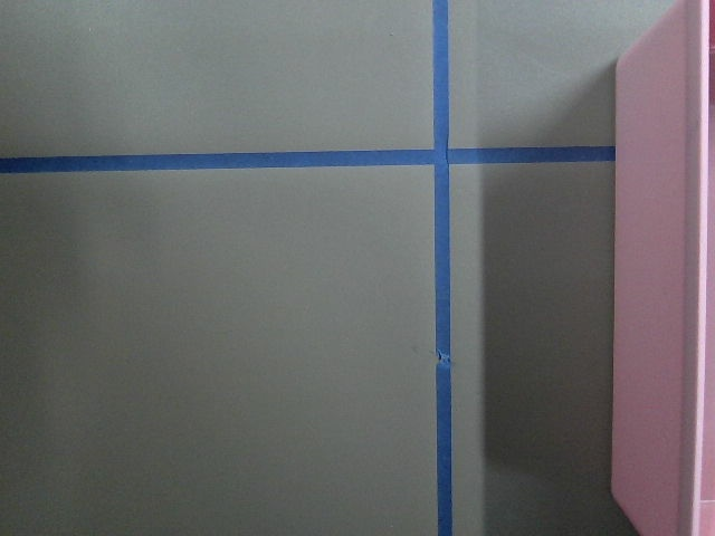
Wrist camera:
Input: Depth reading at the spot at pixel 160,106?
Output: 34.2 cm
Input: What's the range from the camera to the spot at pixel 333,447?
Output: 35.5 cm
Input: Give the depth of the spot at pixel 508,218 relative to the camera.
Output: 34.4 cm
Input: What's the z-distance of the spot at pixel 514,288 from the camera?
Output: 34.7 cm
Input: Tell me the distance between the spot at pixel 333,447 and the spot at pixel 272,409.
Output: 4.9 cm
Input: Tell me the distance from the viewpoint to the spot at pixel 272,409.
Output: 35.4 cm
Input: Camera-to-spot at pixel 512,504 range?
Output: 35.6 cm
